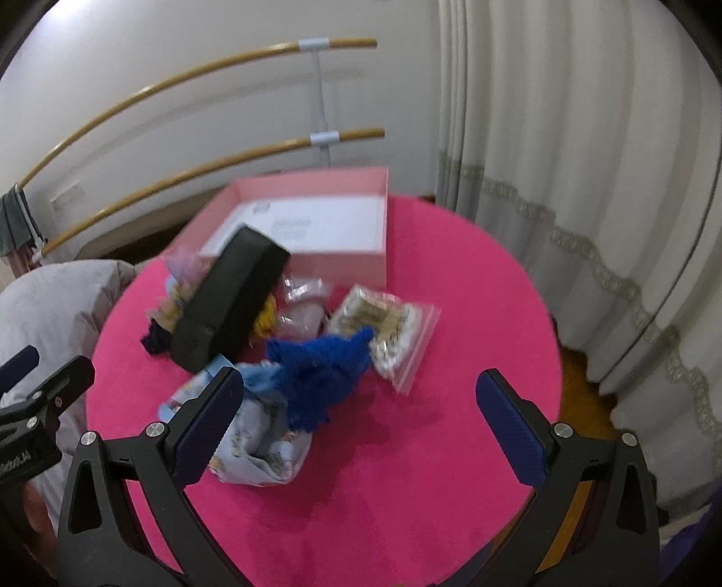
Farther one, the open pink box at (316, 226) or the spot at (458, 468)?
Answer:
The open pink box at (316, 226).
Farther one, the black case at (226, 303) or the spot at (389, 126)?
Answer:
The spot at (389, 126).
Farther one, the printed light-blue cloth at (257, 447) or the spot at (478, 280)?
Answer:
The spot at (478, 280).
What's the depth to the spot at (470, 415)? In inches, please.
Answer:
7.5 in.
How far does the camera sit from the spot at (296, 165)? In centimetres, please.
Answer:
143.6 cm.
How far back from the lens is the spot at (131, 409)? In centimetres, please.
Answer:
19.5 cm.
